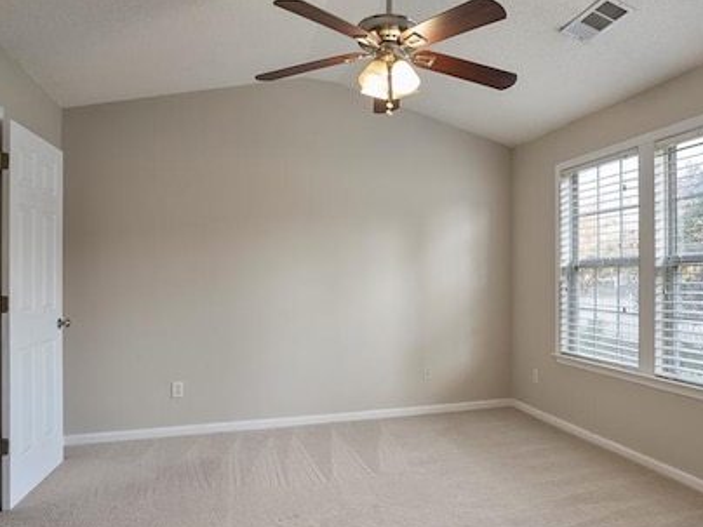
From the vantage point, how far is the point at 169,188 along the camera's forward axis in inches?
176

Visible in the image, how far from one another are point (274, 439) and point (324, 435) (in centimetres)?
38

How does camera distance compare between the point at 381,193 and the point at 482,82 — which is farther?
the point at 381,193

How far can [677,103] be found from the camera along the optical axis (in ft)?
10.0

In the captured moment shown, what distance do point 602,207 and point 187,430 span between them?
3.68 m

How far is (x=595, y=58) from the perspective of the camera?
3.11 metres

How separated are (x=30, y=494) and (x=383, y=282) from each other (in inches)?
111

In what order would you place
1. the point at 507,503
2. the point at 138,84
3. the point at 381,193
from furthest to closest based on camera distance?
the point at 381,193
the point at 138,84
the point at 507,503

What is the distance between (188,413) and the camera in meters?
4.44

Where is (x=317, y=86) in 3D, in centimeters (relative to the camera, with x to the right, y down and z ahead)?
(-26, -153, 474)

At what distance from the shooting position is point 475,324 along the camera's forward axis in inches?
196

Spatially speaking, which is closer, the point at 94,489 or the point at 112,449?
the point at 94,489

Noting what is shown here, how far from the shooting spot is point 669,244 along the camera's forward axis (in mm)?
3147

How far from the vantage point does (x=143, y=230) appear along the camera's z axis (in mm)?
4419

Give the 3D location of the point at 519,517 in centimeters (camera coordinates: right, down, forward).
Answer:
(88, 133, 264)

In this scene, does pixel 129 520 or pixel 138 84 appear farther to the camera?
pixel 138 84

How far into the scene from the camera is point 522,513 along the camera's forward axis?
8.77ft

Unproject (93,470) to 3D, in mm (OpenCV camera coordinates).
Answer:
(-1638, 1348, 3701)

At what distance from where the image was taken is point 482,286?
4997 mm

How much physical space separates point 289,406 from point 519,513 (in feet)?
7.72

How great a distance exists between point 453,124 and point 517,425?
2.78 meters

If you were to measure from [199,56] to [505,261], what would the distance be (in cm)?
313

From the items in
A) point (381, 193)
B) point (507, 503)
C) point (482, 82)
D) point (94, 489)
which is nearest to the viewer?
point (482, 82)
